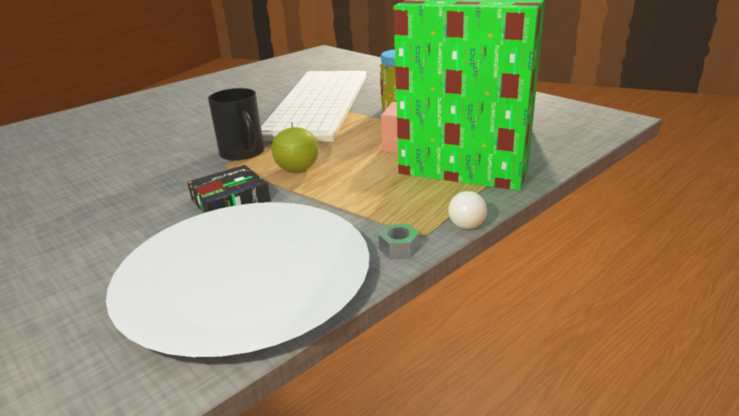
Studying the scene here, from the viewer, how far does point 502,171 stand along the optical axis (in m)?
0.697

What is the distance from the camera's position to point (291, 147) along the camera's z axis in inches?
29.30

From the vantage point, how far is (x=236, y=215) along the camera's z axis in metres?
0.651

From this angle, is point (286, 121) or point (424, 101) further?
point (286, 121)

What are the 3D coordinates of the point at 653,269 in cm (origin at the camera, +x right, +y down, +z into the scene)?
(91.7, 19.8, 177.2)

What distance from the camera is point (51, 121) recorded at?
1035 mm

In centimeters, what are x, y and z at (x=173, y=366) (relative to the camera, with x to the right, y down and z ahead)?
(-16.6, 13.4, 46.6)

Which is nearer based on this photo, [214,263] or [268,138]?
[214,263]

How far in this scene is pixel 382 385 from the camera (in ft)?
4.620

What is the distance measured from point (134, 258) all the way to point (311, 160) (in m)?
0.277

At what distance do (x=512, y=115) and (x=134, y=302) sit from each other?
46.3 cm

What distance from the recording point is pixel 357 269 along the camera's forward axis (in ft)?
1.776

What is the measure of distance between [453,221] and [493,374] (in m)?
0.929

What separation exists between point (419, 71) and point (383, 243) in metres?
0.230

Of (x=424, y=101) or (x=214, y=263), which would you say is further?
(x=424, y=101)

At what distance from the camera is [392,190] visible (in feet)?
2.362

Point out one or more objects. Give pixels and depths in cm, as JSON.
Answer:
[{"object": "nut", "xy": [399, 246], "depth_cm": 57.8}, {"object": "plate", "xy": [237, 279], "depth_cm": 56.2}, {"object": "box", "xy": [467, 88], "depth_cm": 66.4}, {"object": "ball", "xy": [468, 210], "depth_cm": 60.5}]

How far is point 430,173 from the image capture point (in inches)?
29.16
